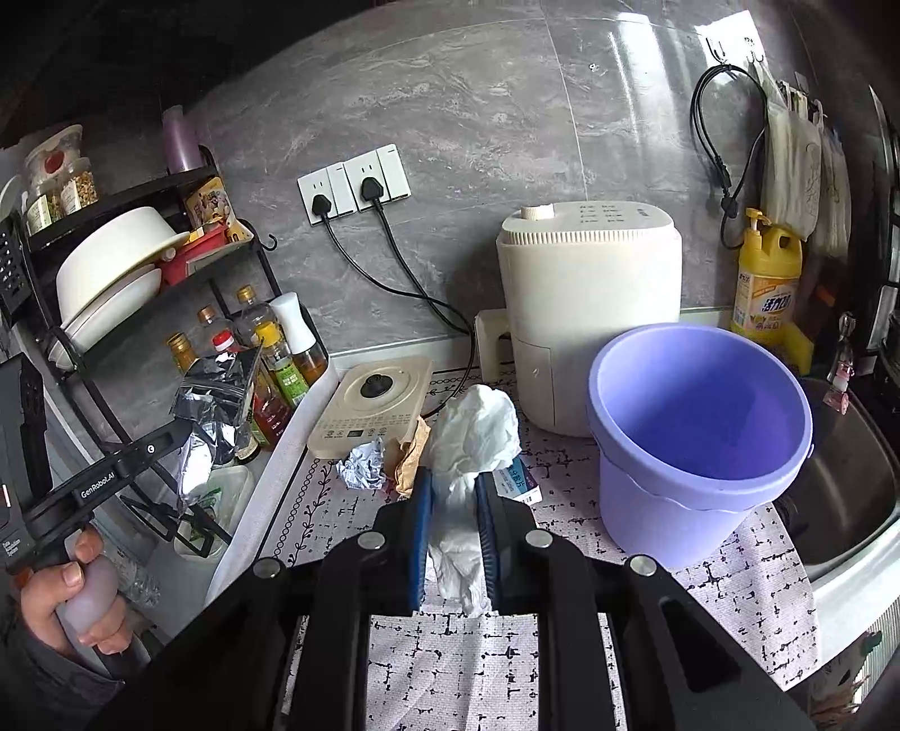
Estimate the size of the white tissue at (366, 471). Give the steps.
Real span ≈ 5.5 cm
Opposite edges: (356, 447), (373, 489)
Apparent span = sqrt((373 - 356)^2 + (489 - 447)^2) = 45 px
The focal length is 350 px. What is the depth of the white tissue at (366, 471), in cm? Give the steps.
Depth = focal length * real span / apparent span = 350 * 5.5 / 45 = 42.8 cm
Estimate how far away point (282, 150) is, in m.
0.420
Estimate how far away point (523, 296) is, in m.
0.331
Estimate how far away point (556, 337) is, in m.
0.333
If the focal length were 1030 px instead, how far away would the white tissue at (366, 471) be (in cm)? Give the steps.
Depth = focal length * real span / apparent span = 1030 * 5.5 / 45 = 125.9 cm
